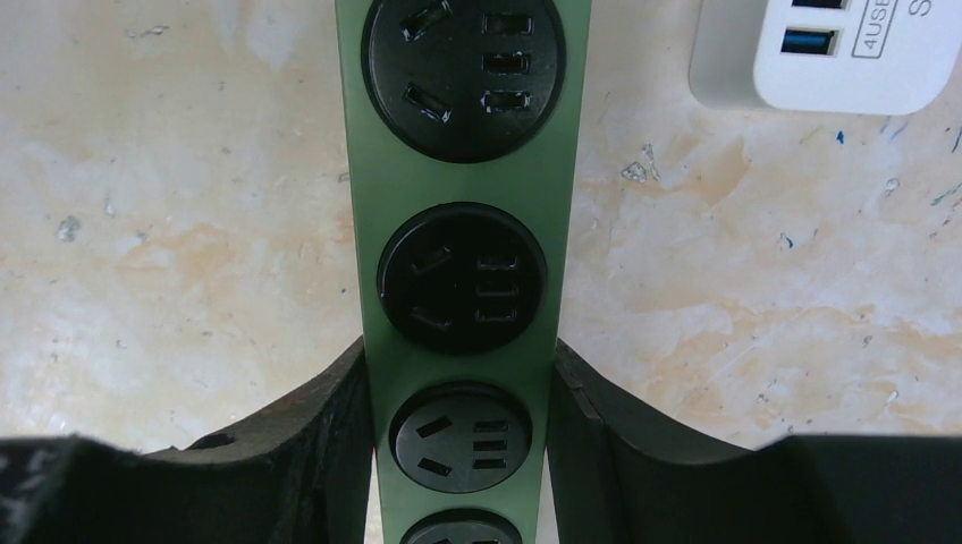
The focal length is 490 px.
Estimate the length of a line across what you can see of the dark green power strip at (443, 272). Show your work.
True size ≈ 4.4 cm
Endpoints: (359, 272), (563, 272)
Apparent size = 563 - 359 = 204 px
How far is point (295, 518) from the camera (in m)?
0.065
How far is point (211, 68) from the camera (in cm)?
13.2
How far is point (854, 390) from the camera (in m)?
0.183
